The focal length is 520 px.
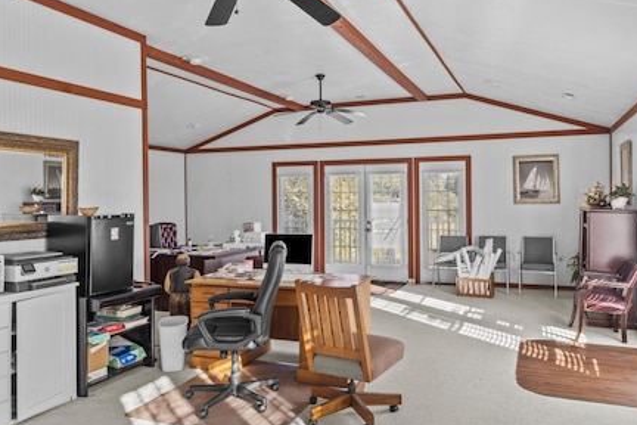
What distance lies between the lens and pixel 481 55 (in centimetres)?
536

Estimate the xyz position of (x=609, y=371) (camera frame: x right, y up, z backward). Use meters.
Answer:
(2.45, -1.33, -4.22)

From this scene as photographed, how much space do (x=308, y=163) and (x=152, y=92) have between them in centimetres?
303

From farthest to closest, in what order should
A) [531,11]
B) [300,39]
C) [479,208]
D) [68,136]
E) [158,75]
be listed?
[479,208] → [158,75] → [300,39] → [68,136] → [531,11]

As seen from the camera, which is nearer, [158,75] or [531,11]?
[531,11]

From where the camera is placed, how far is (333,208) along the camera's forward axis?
9.26 metres

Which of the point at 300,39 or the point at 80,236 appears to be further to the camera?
the point at 300,39

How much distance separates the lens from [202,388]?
3.90 m

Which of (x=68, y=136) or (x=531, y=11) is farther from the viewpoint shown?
(x=68, y=136)

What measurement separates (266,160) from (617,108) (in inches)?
233

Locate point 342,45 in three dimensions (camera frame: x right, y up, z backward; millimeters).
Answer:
(279, 1877, -5735)

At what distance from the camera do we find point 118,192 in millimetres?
4941

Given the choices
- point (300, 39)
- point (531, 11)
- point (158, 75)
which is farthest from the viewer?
point (158, 75)

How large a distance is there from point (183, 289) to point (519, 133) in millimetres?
5646

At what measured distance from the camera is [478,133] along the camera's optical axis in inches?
324

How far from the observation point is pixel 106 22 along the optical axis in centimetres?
477

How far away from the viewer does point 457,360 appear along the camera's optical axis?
4.59 metres

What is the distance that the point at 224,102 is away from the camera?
8509 mm

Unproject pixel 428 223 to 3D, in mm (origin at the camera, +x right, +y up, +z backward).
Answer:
(1857, -183, -8588)

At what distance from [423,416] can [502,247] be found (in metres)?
5.09

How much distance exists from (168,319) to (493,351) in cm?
301

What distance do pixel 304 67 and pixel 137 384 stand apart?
424 cm

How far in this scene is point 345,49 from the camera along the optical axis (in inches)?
232
